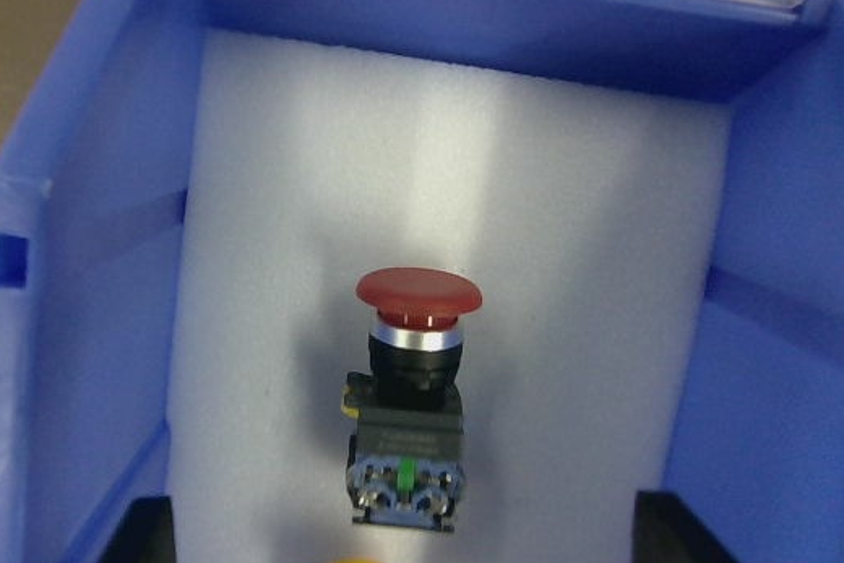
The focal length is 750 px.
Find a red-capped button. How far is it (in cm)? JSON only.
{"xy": [414, 297], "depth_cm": 22.1}
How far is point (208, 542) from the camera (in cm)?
26.9
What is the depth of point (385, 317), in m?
0.227
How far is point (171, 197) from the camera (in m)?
0.232
